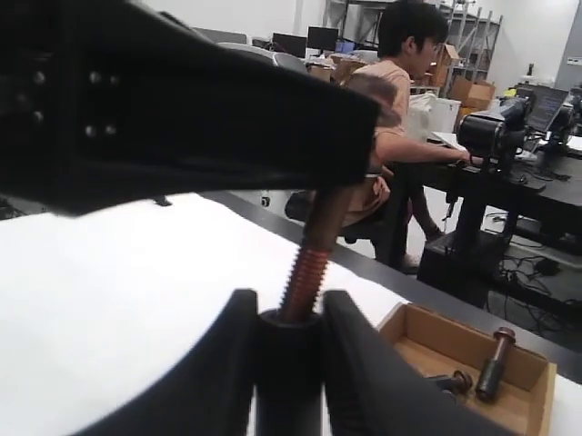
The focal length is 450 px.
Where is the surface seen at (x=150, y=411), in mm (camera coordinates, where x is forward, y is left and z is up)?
(65, 20, -31)

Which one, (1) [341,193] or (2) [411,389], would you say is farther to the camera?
(1) [341,193]

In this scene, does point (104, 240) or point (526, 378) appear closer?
point (526, 378)

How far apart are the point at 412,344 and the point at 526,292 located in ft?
6.30

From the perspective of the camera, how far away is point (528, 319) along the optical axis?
80.18 inches

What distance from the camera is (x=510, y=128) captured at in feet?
3.89

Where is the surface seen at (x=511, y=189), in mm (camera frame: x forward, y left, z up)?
(1275, -625, 26)

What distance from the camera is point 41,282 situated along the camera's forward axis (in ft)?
1.74

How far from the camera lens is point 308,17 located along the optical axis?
16.003 ft

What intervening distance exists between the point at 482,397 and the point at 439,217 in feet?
6.30

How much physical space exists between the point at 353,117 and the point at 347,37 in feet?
17.35

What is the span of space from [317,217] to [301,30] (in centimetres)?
512.8

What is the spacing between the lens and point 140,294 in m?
0.53

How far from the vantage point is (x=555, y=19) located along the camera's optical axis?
4704 mm

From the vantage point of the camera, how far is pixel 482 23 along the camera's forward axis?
5063mm

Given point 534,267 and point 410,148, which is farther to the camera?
point 534,267

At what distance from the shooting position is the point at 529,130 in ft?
4.71

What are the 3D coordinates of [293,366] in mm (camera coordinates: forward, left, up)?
(105, 0, -40)

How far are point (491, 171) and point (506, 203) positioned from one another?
101mm

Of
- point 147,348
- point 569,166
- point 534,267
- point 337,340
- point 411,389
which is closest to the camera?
point 411,389

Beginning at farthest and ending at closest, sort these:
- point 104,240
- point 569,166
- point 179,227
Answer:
point 569,166
point 179,227
point 104,240

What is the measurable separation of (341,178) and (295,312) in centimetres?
3.4

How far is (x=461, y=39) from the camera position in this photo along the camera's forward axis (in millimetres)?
5154
